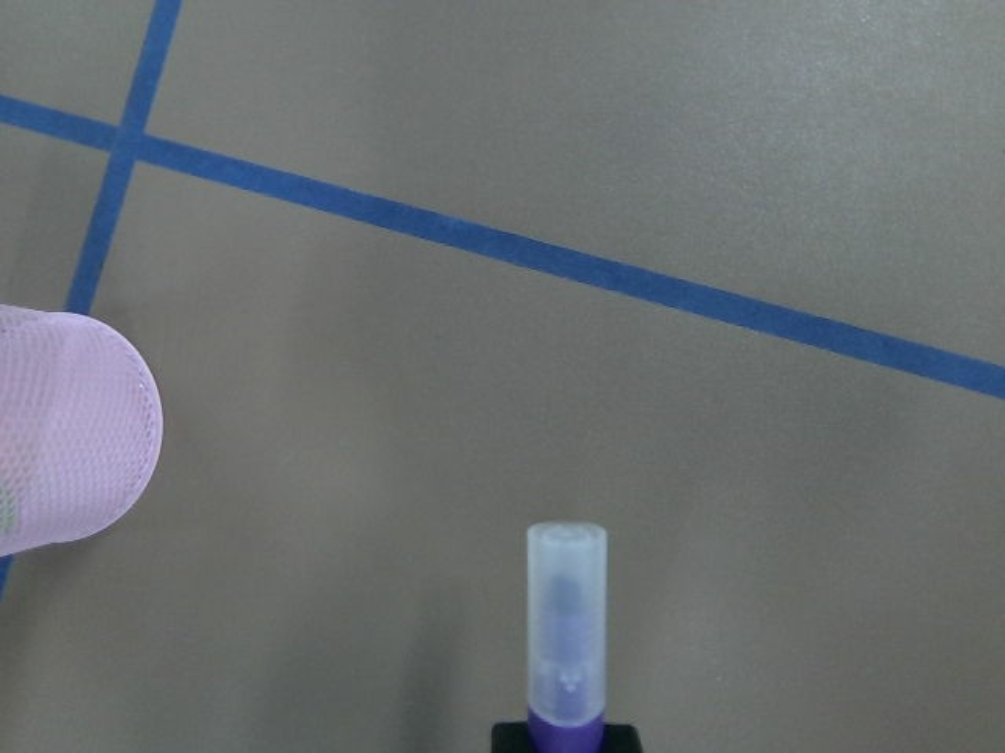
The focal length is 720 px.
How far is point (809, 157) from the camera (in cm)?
24.2
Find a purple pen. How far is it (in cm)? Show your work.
Pixel: (567, 552)
Edge pixels: (528, 637), (605, 637)
Size in pixels = 605 - 528 = 77 px
True size ~ 1.7 cm
Depth = focal length * true size / size in pixels = 720 * 1.7 / 77 = 15.9 cm
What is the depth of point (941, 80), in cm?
23.9
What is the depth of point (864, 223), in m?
0.24
